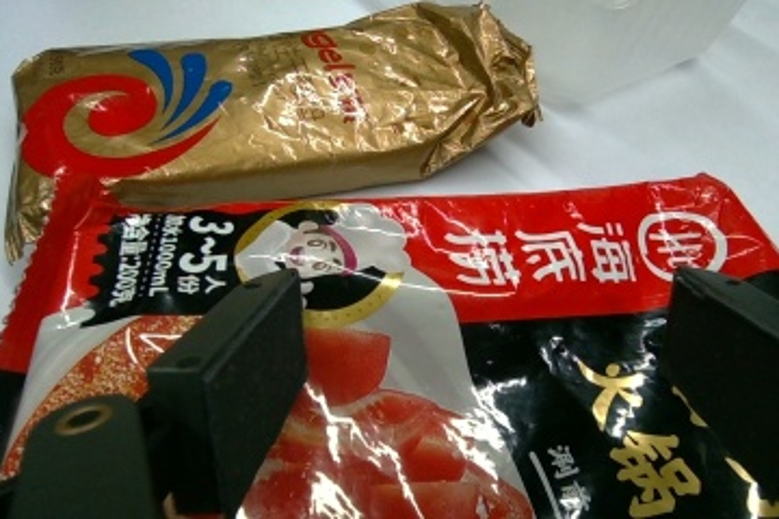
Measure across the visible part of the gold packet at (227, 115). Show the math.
Physical span ≈ 17.2 cm
Opposite edges: (21, 157), (530, 55)
Span in the image = √((530 − 21)² + (157 − 55)²) = 519 px
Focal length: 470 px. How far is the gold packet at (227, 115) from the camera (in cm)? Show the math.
Distance from the camera = focal length × physical span / span in the image = 470 × 17.2 / 519 = 15.6 cm
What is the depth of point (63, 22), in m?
0.203
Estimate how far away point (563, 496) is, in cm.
10.3
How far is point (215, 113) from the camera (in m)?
0.147
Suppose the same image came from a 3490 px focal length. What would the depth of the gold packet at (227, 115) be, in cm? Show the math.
Distance from the camera = focal length × physical span / span in the image = 3490 × 17.2 / 519 = 115.7 cm
